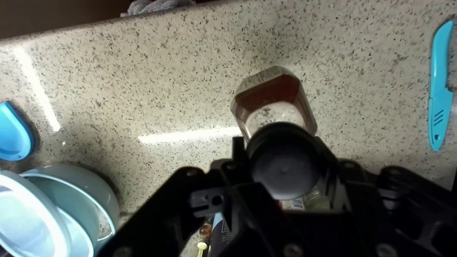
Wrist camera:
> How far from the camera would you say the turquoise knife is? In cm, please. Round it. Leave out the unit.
38
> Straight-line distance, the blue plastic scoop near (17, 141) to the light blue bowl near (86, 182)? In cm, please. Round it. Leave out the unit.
18
